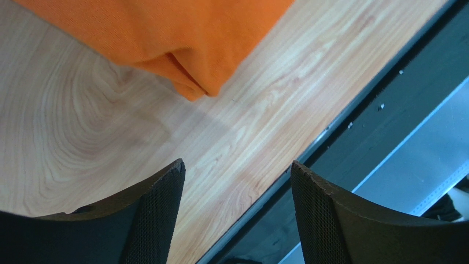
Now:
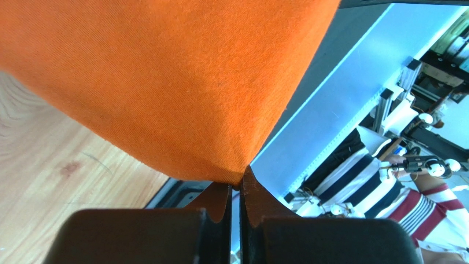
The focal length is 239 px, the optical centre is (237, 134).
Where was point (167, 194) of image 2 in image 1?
[210, 262]
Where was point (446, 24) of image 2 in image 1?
out of view
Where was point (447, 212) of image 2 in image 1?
out of view
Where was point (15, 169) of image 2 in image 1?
hidden
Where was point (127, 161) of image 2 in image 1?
hidden
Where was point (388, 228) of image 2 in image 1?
on the gripper
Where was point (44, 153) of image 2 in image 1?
hidden
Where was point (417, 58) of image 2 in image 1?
out of view
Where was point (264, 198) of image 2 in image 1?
on the gripper
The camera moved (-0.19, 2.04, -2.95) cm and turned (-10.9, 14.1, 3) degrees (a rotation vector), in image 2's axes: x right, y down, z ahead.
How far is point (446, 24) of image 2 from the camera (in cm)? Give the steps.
In image 1: out of view, so can't triangulate
Estimated depth ≈ 66.4 cm
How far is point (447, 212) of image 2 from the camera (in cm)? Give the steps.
In image 1: out of view, so can't triangulate
Estimated depth ≈ 96.0 cm
